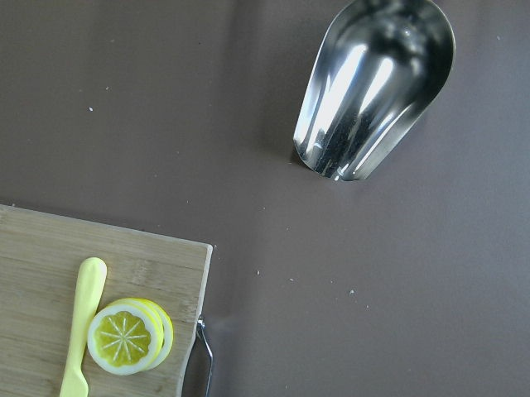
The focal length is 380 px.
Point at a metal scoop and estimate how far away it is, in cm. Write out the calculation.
Location: (382, 66)
Endpoints: (314, 67), (427, 105)
Span in the image = sqrt((427 - 314)^2 + (105 - 67)^2) = 119 px
True span ≈ 9.1 cm
Depth = focal length * true span / span in the image = 380 * 9.1 / 119 = 29.1 cm
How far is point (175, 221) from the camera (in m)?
0.333
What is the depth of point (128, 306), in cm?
30.5
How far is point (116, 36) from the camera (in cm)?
33.8
